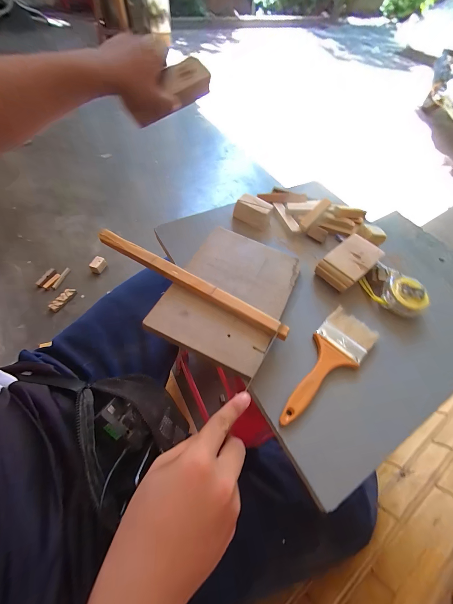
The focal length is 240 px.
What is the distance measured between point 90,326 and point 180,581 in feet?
1.337

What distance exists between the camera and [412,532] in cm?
41.9

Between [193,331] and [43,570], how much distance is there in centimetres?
25.8

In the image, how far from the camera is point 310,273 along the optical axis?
0.411 metres

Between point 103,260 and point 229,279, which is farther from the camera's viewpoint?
point 103,260

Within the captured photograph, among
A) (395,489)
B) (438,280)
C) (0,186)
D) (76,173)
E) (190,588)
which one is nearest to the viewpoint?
(190,588)

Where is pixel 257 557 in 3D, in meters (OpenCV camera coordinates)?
(0.044, 0.357, 0.342)

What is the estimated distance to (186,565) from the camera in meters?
0.160

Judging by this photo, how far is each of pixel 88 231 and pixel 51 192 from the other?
16.15 inches

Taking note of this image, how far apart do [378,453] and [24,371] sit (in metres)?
0.500

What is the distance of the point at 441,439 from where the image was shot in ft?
1.799

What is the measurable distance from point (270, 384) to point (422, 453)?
498mm

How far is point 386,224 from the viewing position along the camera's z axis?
3.904ft

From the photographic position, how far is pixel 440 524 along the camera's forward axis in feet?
1.358

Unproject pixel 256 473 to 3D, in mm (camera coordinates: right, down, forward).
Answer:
(50, 289, 411)

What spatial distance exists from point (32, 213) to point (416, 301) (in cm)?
153.9

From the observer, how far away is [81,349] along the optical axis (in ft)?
1.381

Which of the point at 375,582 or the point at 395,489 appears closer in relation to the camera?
the point at 375,582

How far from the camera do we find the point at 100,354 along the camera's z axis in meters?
0.426

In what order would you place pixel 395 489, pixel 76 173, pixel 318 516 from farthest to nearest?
1. pixel 76 173
2. pixel 395 489
3. pixel 318 516

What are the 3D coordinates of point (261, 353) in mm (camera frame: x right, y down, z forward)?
(44, 66, 311)

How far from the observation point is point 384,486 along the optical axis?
515 mm

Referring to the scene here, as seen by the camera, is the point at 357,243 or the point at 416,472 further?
the point at 416,472
